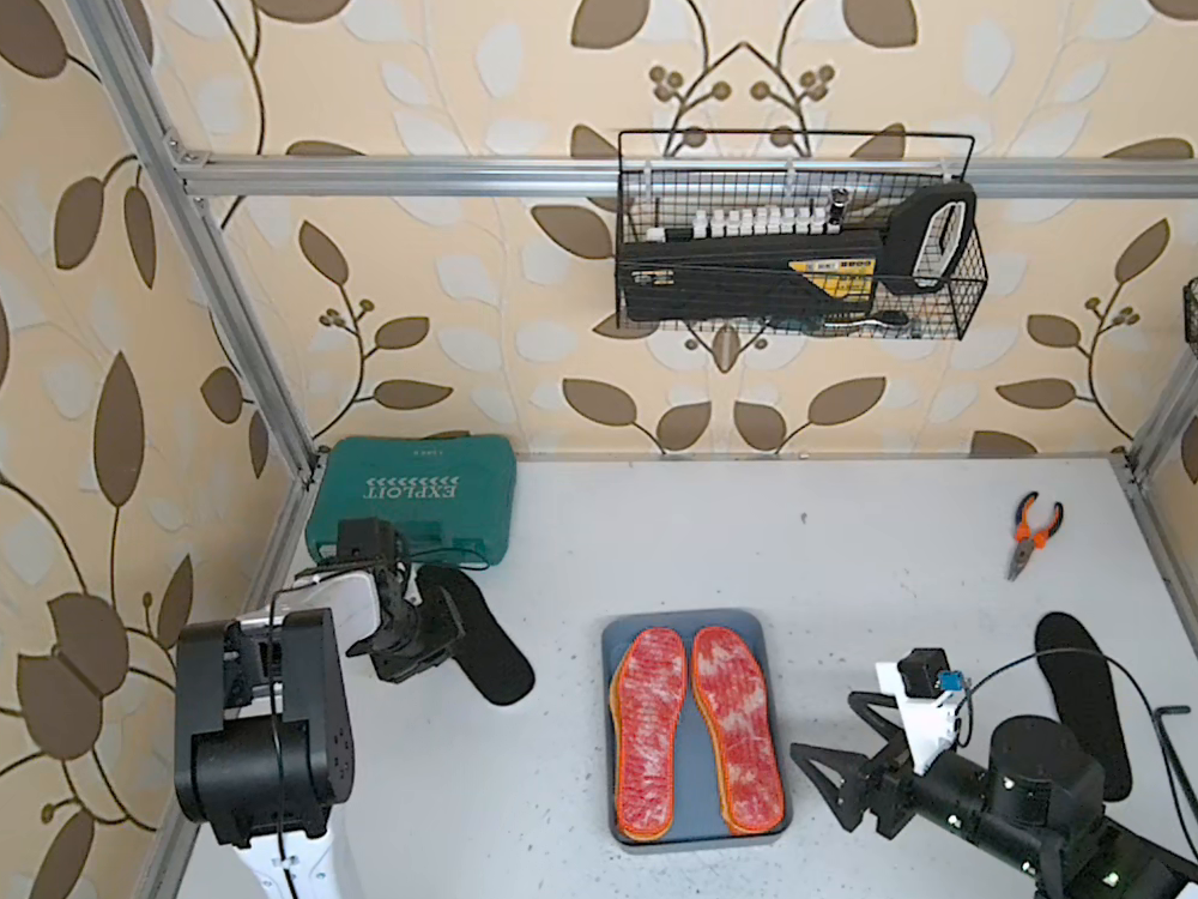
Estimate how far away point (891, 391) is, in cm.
118.2
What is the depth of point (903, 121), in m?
0.907
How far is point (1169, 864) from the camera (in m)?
0.585
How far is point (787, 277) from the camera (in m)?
0.843
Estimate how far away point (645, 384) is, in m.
1.165
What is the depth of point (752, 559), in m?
1.121
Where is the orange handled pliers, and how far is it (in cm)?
(1027, 537), 112.8 cm
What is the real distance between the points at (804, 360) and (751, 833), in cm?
59.3
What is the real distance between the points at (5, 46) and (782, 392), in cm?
86.0
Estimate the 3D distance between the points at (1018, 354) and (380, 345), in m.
0.813
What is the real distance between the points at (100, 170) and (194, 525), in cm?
37.7
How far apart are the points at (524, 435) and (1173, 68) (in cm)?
85.5
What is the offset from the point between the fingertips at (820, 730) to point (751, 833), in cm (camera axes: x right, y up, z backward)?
-4.8, -12.7, -11.7
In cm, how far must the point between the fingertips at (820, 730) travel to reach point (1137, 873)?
26.0
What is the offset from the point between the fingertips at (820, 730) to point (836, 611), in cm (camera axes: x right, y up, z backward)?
7.3, 8.0, -30.6
